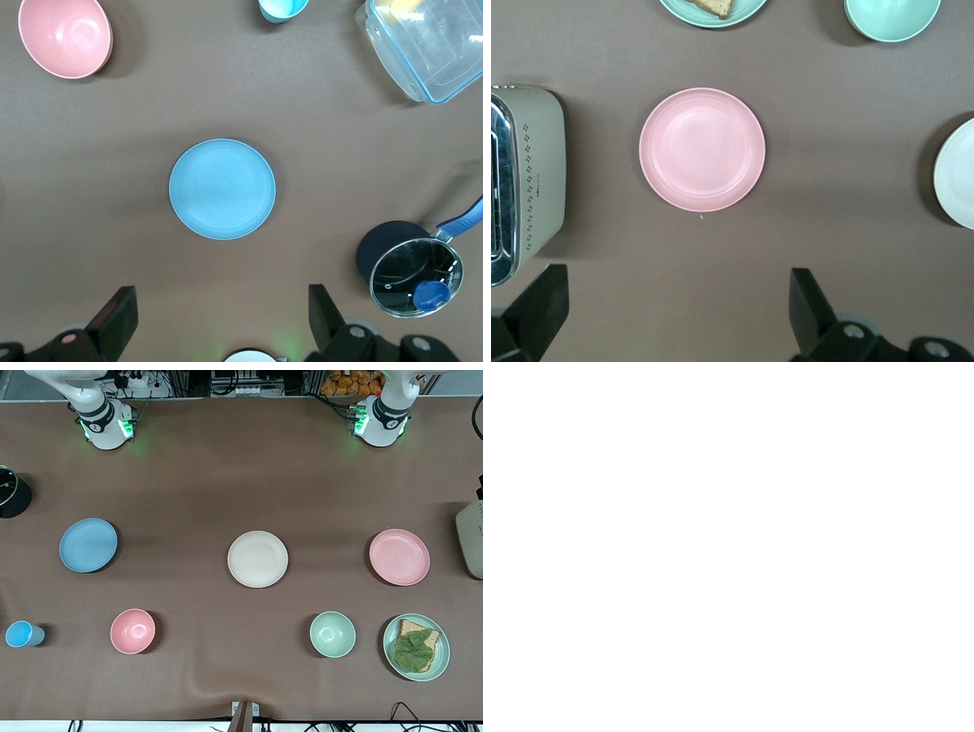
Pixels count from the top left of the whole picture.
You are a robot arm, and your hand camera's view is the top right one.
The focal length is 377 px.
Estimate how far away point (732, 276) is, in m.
0.648
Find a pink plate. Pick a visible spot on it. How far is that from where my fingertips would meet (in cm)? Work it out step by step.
Where the fingertips would meet: at (679, 287), depth ≈ 16.4 cm
Pink plate: at (700, 149), depth ≈ 61.5 cm
Forward = object depth - fingertip depth = 61.5 - 16.4 = 45.1 cm
Right of the fingertips ≈ 0.6 cm
Down from the fingertips ≈ -5.6 cm
Distance = √(forward² + right² + down²) = √(45.1² + 0.6² + (-5.6)²) = 45.5 cm
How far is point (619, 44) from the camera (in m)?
0.592
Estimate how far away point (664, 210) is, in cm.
63.3
